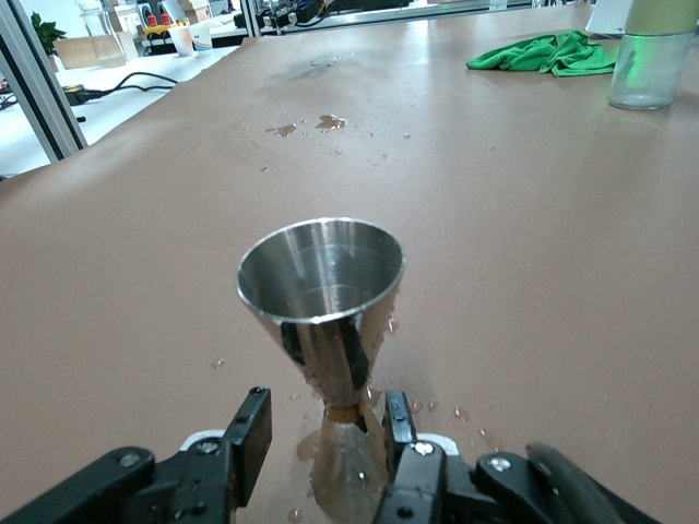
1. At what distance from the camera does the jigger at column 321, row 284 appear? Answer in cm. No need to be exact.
approx. 14 cm
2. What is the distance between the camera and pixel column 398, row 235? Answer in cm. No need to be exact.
approx. 35 cm
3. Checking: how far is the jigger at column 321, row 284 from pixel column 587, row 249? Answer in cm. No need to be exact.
approx. 25 cm
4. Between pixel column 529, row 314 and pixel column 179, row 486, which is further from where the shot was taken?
pixel column 529, row 314
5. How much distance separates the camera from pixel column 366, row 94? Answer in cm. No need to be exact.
approx. 74 cm
